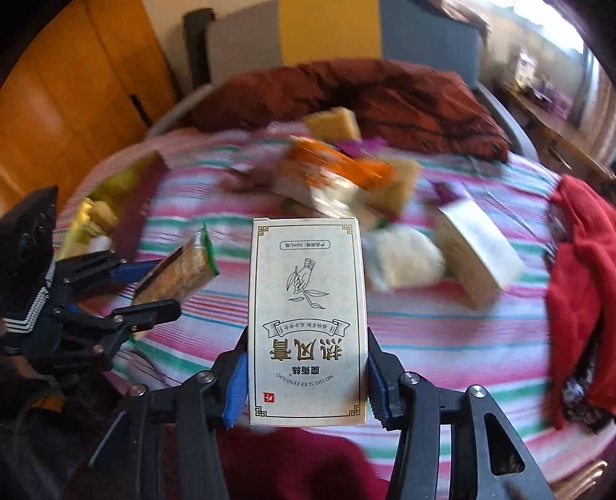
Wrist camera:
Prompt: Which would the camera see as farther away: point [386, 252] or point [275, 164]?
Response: Point [275, 164]

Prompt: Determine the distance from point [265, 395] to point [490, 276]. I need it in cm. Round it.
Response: About 20 centimeters

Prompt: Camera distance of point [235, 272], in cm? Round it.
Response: About 25 centimeters

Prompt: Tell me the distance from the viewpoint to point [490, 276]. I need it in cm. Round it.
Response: About 16 centimeters

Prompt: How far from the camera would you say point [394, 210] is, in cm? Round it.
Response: About 26 centimeters

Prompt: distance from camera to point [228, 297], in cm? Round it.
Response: About 24 centimeters

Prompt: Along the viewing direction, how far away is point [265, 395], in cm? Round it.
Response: About 9 centimeters

